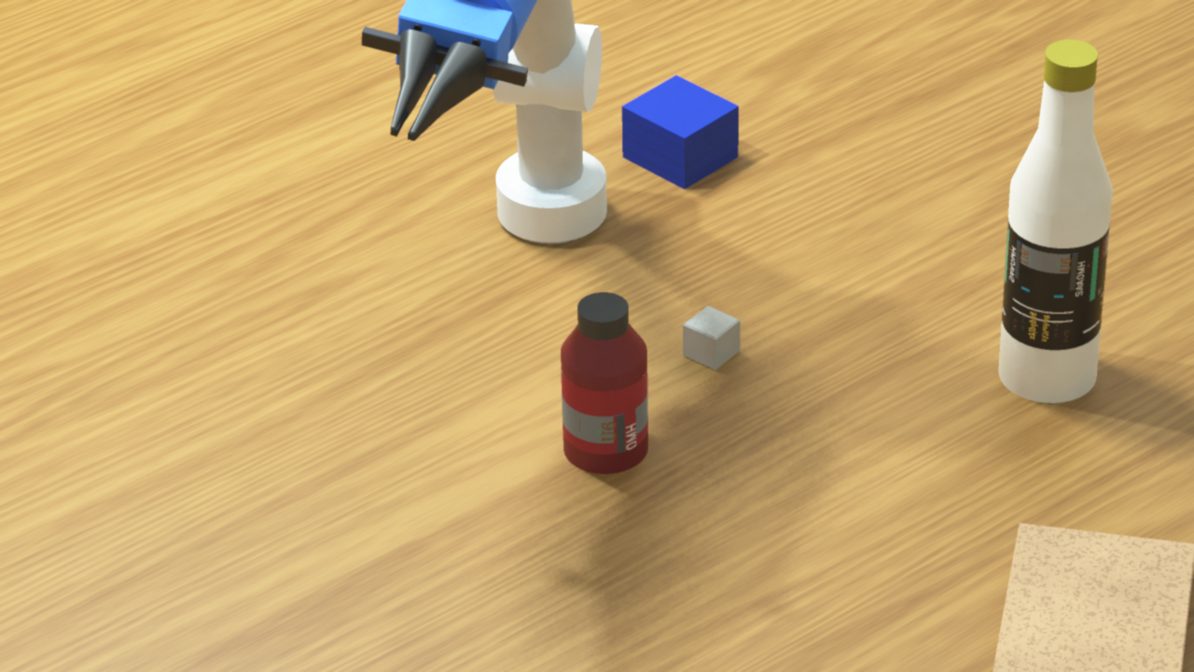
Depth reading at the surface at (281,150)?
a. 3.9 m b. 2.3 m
b
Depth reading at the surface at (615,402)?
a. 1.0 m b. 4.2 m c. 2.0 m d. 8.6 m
c
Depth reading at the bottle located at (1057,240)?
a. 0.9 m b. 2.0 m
b
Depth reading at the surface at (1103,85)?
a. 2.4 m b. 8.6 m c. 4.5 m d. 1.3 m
a
